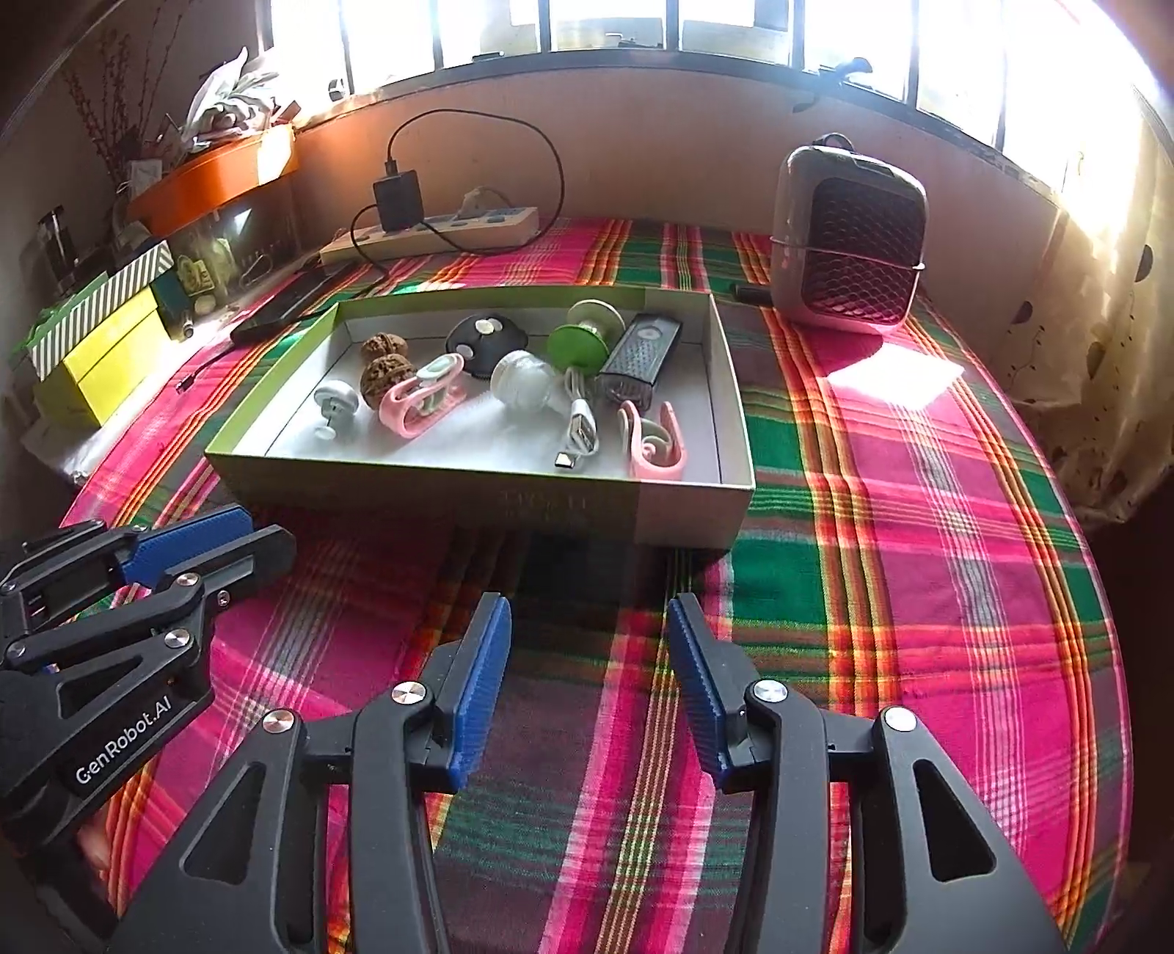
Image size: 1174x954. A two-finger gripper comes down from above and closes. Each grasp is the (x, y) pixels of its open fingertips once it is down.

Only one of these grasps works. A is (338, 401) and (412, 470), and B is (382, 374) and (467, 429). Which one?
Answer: B

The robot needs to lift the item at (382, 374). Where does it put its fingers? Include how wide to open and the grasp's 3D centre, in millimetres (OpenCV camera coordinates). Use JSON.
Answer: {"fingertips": [[365, 450], [470, 363]], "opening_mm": 79, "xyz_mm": [-83, -46, 217]}

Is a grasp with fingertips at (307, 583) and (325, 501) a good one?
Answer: No

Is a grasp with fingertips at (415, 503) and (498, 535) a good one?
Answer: No

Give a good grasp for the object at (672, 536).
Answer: [[672, 432], [774, 448]]

